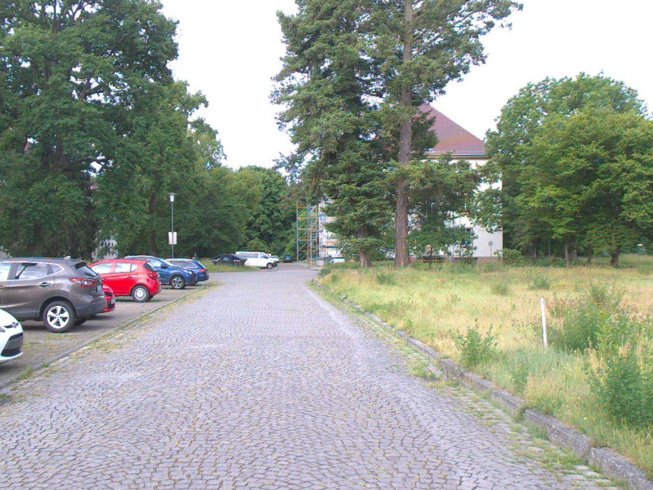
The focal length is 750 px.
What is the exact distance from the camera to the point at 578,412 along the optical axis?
6.72 m

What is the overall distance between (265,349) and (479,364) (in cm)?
403

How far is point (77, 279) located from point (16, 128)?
42.3 meters

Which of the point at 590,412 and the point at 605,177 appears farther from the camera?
the point at 605,177

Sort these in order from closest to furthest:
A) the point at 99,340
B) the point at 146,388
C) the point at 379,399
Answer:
the point at 379,399
the point at 146,388
the point at 99,340

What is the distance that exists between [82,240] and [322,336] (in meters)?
63.8

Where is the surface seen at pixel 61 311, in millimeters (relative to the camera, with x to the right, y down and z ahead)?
(-5884, 1413, 16507)

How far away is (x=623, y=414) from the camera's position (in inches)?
243

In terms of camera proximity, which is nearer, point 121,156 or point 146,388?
point 146,388

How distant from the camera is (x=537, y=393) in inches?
300

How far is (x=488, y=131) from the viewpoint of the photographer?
254 feet

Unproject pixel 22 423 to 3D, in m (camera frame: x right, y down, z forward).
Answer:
(-2.99, 1.67, 7.28)

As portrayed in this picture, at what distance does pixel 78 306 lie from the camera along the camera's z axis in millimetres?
16549

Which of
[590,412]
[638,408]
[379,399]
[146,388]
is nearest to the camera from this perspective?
[638,408]

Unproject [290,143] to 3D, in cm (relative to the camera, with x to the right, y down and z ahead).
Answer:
(-248, -660, 5130)

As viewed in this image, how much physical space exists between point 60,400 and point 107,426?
1.97m

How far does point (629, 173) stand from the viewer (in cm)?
4948

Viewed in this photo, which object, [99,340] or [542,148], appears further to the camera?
[542,148]

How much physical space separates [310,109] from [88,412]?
42130 mm

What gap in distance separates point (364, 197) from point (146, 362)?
38.5 metres

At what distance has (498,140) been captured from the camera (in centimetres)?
7385

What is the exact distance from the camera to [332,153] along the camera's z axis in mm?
51109

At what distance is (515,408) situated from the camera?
7849 mm
